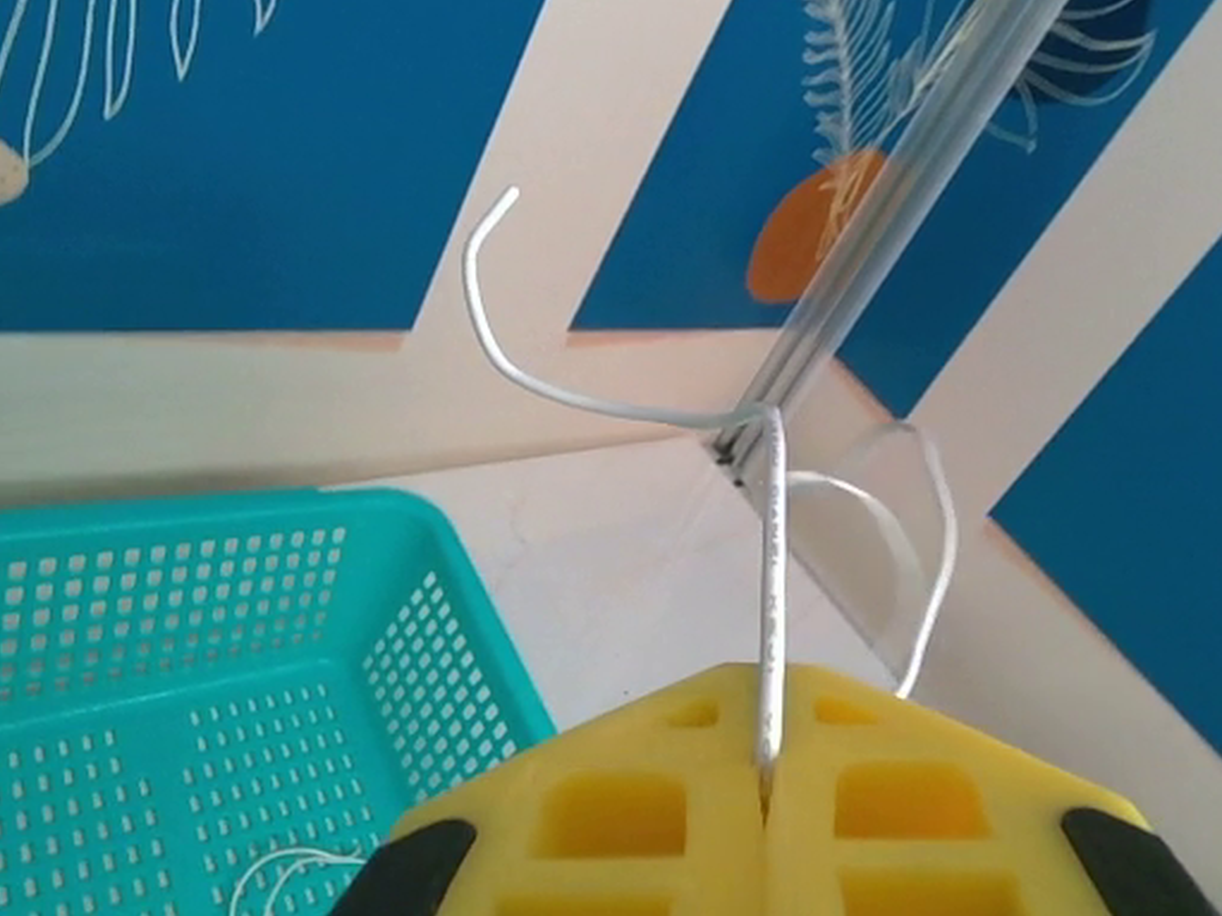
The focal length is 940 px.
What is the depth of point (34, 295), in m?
0.439
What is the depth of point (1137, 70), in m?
0.700
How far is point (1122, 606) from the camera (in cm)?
71.7
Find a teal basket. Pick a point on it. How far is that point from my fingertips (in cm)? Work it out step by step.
Where the fingertips would meet: pixel (770, 714), depth ≈ 9.4 cm
Teal basket: pixel (235, 678), depth ≈ 49.1 cm
Ahead = object depth - fingertip depth = 49.1 - 9.4 = 39.7 cm
Right of the fingertips ≈ -27.5 cm
Down from the fingertips ≈ 13.0 cm
Distance = √(ahead² + right² + down²) = √(39.7² + (-27.5)² + 13.0²) = 50.0 cm
